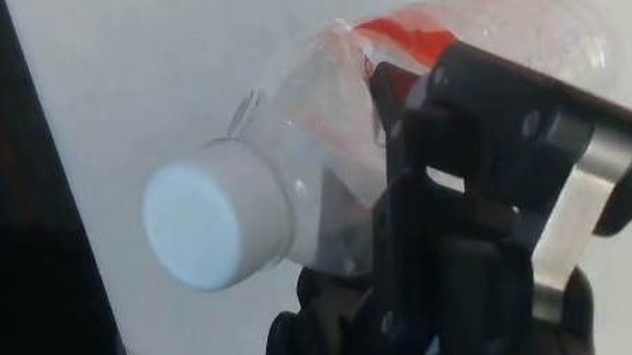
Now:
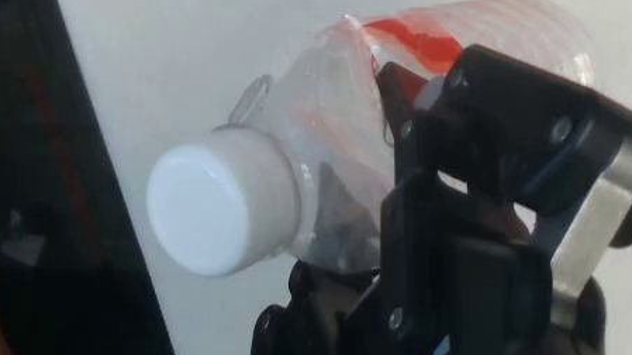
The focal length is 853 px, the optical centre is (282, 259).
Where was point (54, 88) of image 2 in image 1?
out of view
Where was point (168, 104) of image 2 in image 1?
[106, 58]
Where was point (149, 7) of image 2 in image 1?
out of view
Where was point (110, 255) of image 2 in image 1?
[41, 213]
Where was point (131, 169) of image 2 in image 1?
[67, 126]
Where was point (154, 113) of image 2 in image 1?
[91, 67]
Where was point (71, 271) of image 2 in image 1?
out of view
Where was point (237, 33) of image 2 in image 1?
out of view
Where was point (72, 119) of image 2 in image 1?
out of view
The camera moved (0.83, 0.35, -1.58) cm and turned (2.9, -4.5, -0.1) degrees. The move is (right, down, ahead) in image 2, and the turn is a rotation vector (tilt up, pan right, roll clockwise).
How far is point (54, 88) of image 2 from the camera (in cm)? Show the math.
Same point in image 1: out of view, so can't triangulate
Depth by eye ≈ 157.6 cm
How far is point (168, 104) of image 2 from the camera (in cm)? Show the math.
Same point in image 1: (106, 58)
Lens distortion: small
With the camera's turn undone = (106, 58) rotated by (-2.9, 4.5, 0.1) degrees = (177, 105)
Disparity in x = 177 - 168 = 9 px, too small to triangulate
Depth by eye ≈ 58.8 cm
